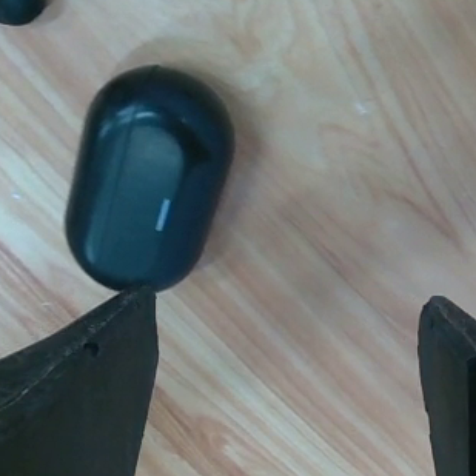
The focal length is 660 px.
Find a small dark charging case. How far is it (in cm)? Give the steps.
Pixel: (157, 130)
Edge pixels: (78, 160), (217, 200)
Apparent size = √((217 - 78)² + (200 - 160)²) = 145 px
Physical size ≈ 3.8 cm
Depth = focal length × physical size / apparent size = 660 × 3.8 / 145 = 17.3 cm
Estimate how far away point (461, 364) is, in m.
0.102
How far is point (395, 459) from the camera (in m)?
0.242
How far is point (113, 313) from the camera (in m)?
0.128
